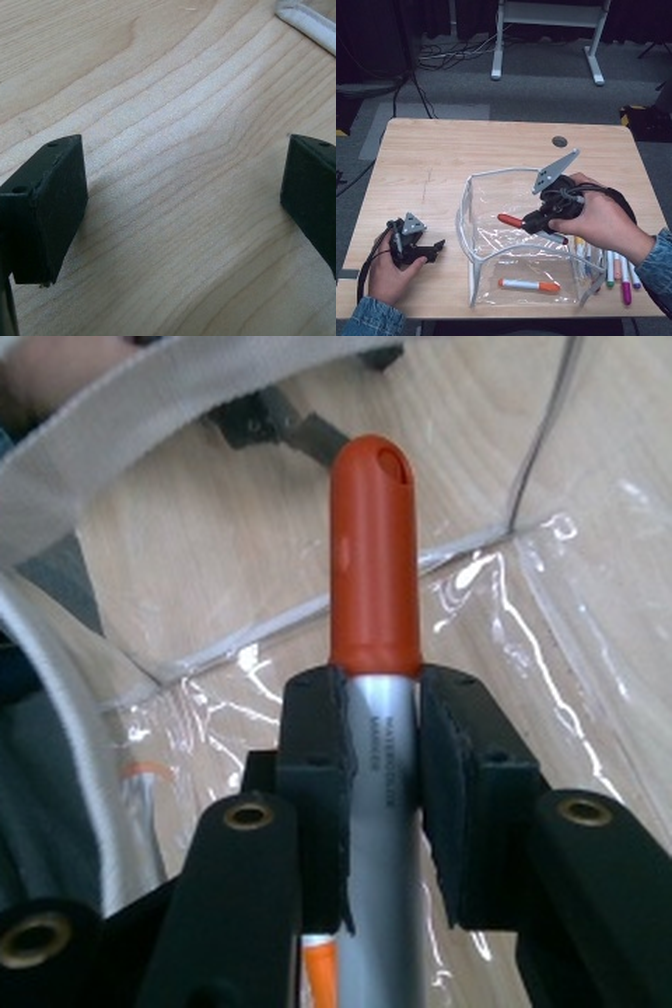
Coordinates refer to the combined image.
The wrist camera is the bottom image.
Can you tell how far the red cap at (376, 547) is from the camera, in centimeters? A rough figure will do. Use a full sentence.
The depth of the red cap at (376, 547) is 12 centimeters.
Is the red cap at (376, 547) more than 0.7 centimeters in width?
yes
